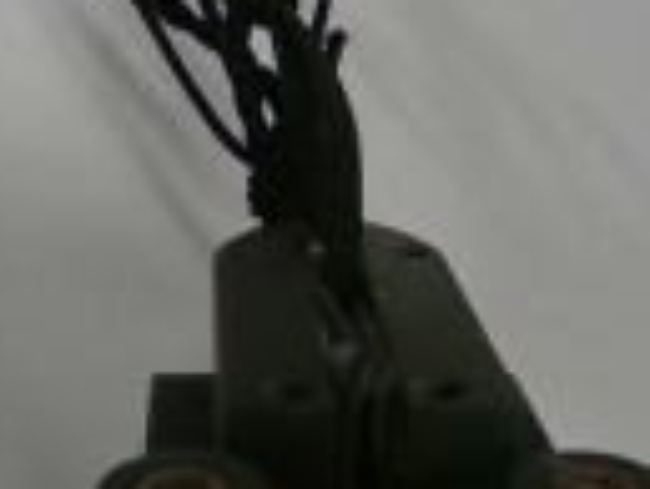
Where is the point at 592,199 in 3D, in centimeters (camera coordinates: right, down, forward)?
(3.8, -0.7, 16.2)

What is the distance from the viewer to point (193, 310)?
158mm

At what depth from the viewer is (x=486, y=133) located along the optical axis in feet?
0.530

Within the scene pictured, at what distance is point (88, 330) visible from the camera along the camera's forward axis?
0.156 m

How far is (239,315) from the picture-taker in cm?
9.2

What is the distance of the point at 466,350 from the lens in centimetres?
8.8

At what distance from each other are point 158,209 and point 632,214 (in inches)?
2.68

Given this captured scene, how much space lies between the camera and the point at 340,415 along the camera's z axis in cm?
8.0

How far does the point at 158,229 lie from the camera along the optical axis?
6.21 inches

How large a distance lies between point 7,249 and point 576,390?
0.277ft

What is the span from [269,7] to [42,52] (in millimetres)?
54

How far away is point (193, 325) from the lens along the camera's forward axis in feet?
0.517

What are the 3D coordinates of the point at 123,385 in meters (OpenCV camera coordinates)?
(-0.029, 0.020, 0.156)

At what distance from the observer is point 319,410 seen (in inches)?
3.09

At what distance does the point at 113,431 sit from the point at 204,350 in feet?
0.057

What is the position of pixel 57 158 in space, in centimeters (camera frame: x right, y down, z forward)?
(-3.9, -1.2, 15.7)
